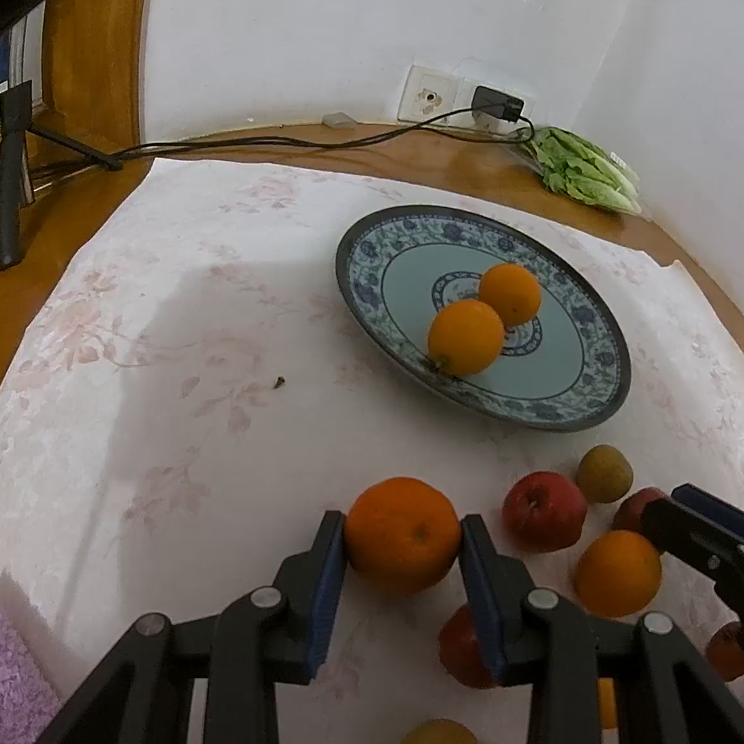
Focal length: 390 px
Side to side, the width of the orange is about thirty-four millimetres.
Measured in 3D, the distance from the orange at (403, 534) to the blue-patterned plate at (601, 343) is one hundred eighty-four millimetres.
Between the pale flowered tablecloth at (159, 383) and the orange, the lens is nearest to the orange.
